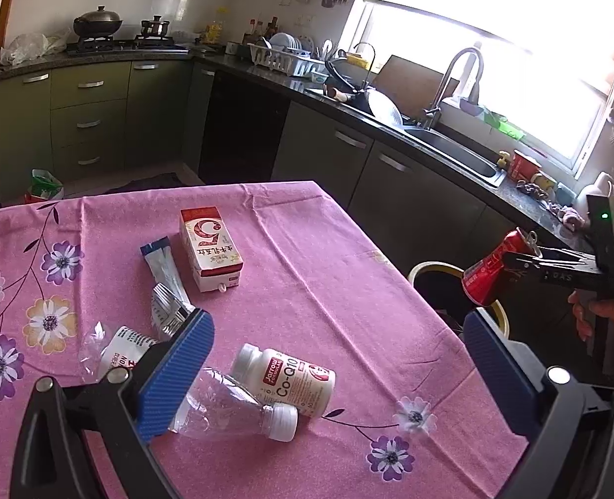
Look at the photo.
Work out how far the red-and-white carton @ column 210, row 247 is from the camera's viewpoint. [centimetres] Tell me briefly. Maybe 34 cm.
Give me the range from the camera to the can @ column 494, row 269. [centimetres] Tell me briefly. 34 cm or so.
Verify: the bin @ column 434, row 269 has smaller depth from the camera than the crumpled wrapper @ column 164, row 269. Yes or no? No
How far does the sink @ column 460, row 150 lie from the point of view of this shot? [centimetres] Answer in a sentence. It's about 110 cm away.
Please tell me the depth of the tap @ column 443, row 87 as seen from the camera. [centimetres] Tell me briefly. Approximately 105 cm.
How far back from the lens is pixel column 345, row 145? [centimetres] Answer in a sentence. It's roughly 99 cm from the lens.
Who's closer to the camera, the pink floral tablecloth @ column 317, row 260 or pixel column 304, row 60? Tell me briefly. the pink floral tablecloth @ column 317, row 260
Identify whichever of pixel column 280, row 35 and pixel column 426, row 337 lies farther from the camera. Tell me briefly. pixel column 280, row 35
